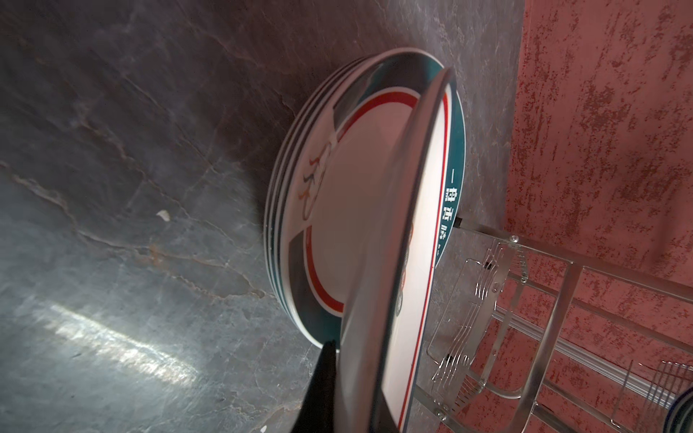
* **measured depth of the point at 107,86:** 92 millimeters
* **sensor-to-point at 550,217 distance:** 554 millimeters
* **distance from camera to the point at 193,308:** 136 millimeters
